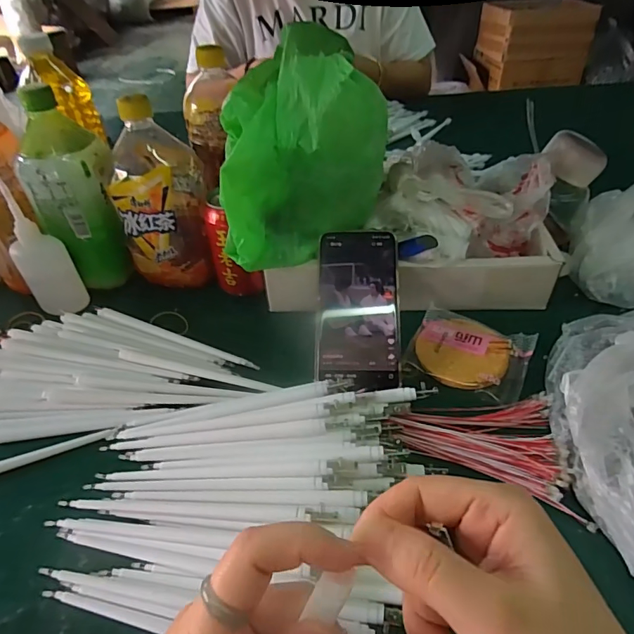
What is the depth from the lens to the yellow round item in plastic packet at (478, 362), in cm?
43.0
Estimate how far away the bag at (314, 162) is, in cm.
41.0
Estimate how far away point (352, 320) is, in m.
0.418
